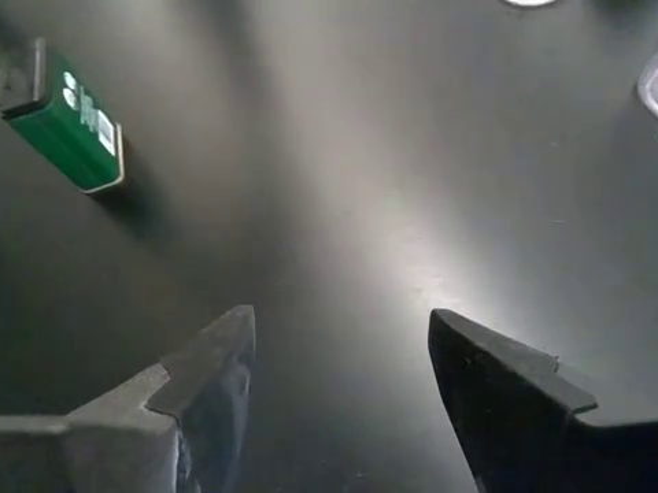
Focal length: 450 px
Pixel (x=291, y=453) lies at roughly 8.7in from the camera.
Comparing how far pixel (x=381, y=122) and pixel (x=487, y=271) are from the camera, the farther is pixel (x=381, y=122).
The estimated depth of pixel (x=92, y=147) from the camera is 11.0in.
Out of pixel (x=211, y=133) and pixel (x=189, y=449), closest to the camera is pixel (x=189, y=449).
The estimated depth of pixel (x=657, y=77) from the camera is 11.5in.
